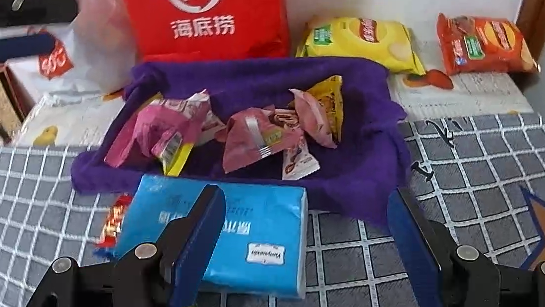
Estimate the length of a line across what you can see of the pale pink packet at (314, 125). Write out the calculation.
Physical span ≈ 5.9 cm
Endpoints: (304, 91), (321, 145)
Span in pixels = √((321 - 304)² + (145 - 91)²) = 57 px
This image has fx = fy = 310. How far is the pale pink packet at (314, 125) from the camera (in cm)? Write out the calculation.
Depth = focal length · physical span / span in pixels = 310 · 5.9 / 57 = 32.1 cm
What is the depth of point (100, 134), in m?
0.370
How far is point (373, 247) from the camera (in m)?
0.256
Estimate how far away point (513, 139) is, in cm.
33.8
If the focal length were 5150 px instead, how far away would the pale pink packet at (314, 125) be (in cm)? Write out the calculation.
Depth = focal length · physical span / span in pixels = 5150 · 5.9 / 57 = 533.1 cm
